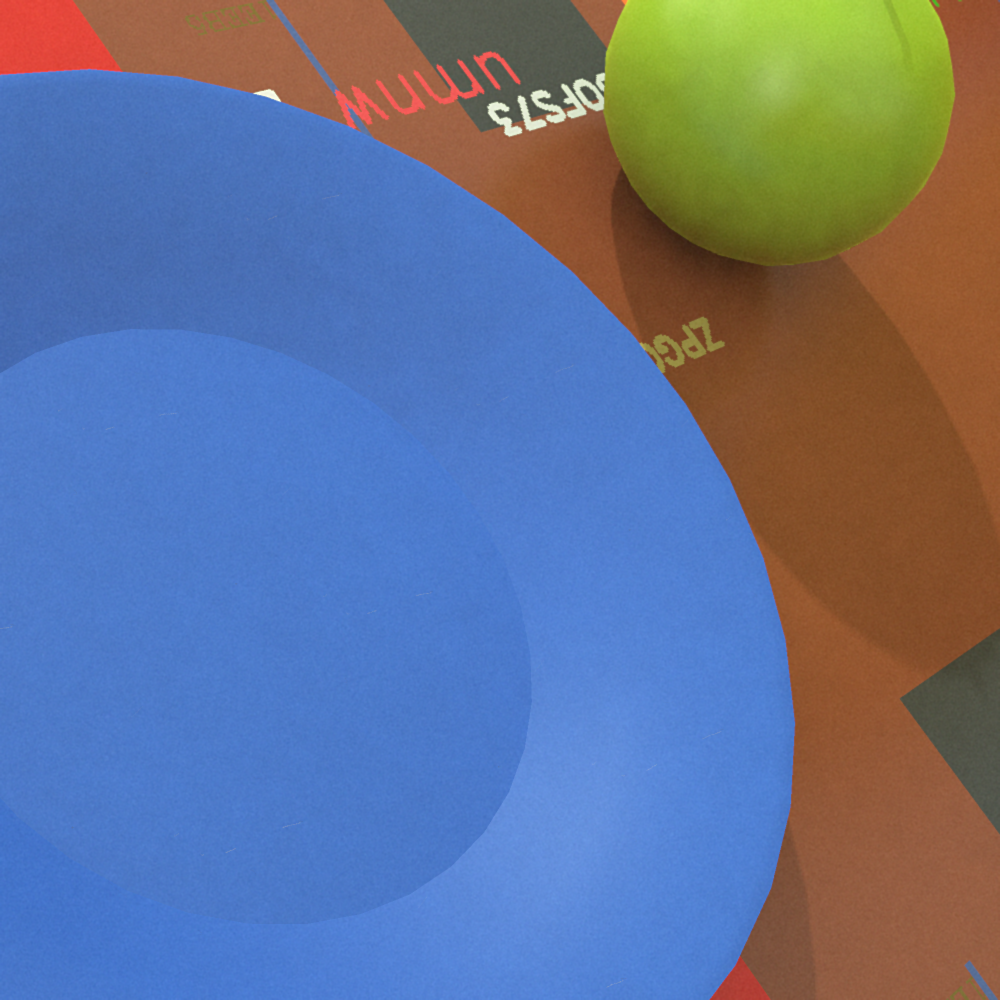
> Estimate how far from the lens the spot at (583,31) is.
~45.9 cm
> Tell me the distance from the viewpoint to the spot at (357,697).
~32.7 cm
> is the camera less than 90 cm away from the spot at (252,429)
yes
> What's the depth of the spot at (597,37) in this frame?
~46.1 cm
